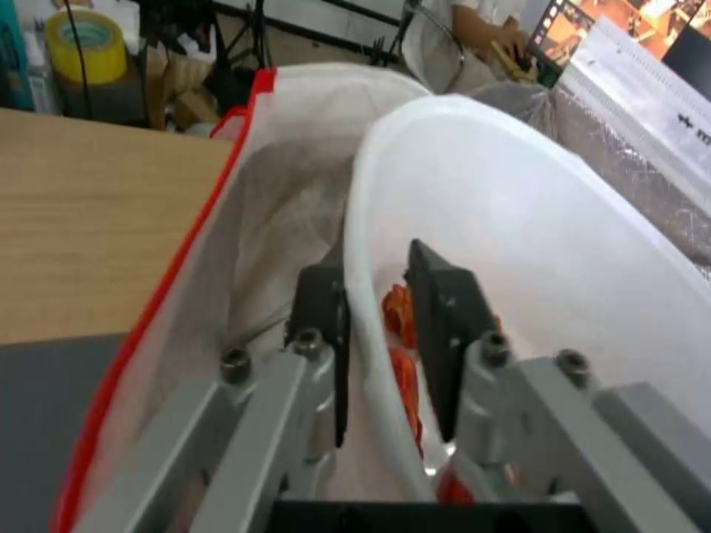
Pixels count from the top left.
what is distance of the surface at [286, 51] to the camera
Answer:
2.499 metres.
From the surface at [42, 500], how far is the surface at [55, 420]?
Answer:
0.048 metres.
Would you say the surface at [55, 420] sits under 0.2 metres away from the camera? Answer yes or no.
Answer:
No.
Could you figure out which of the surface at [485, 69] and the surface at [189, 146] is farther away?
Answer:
The surface at [485, 69].
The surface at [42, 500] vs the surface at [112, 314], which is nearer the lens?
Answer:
The surface at [42, 500].
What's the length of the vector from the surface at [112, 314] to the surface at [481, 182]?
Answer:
0.368 metres.
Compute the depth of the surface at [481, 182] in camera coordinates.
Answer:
0.210 metres.
